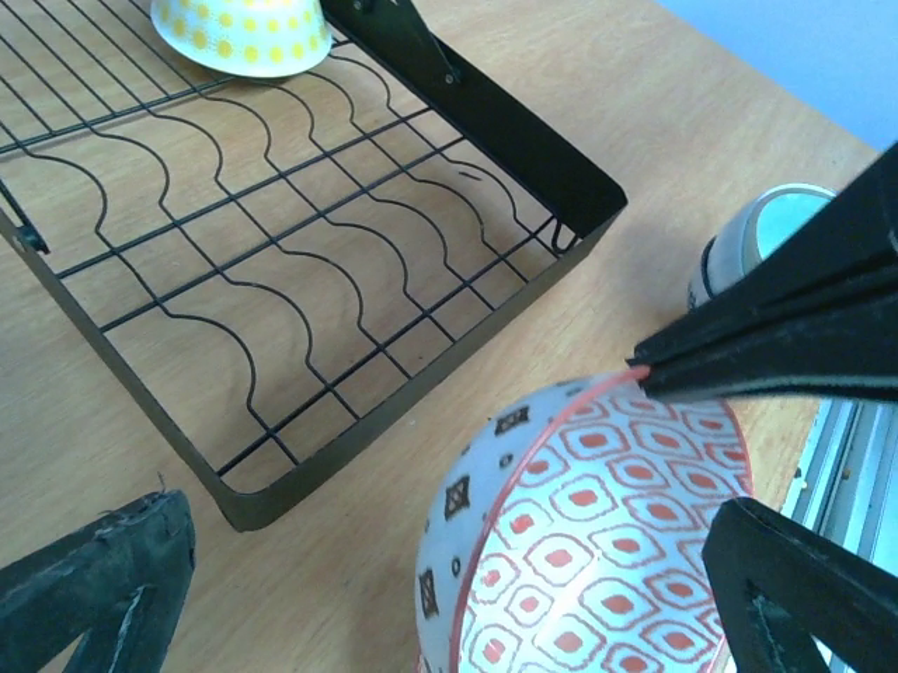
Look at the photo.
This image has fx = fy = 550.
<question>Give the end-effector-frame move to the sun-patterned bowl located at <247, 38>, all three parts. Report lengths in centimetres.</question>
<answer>Shift 13.5 cm left, 9.0 cm up and 33.2 cm forward.</answer>
